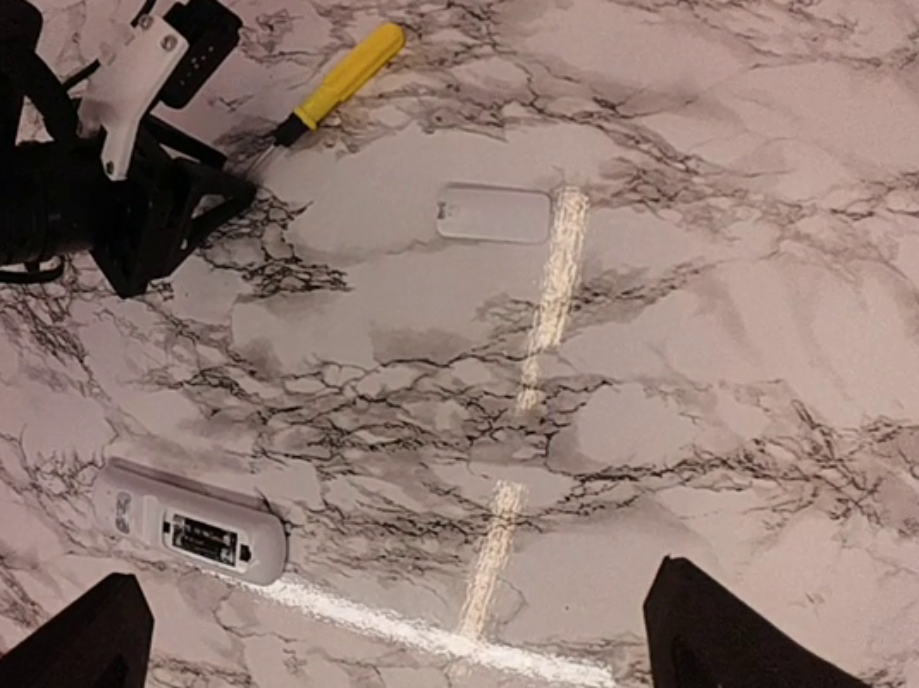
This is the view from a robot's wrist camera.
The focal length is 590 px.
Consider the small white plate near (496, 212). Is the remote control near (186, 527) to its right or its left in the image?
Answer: left
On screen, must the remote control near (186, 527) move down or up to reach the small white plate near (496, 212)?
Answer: up
